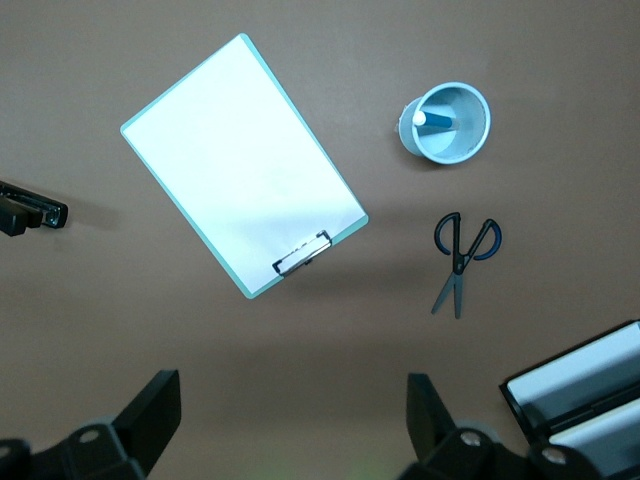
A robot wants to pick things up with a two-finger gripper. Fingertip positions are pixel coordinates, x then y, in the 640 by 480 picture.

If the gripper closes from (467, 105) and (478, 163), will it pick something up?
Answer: No

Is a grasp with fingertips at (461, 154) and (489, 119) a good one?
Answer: No

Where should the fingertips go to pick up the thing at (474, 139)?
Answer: [[408, 101], [430, 118]]

